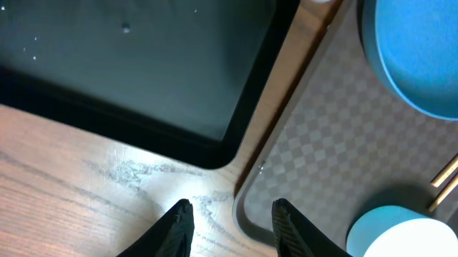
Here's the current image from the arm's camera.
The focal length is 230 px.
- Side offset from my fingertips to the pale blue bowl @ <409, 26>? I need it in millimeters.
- 187 mm right
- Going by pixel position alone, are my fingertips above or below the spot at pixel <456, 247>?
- Above
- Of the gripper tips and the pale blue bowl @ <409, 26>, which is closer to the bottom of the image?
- The gripper tips
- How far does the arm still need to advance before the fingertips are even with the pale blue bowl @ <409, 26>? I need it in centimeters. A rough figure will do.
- Around 19 cm
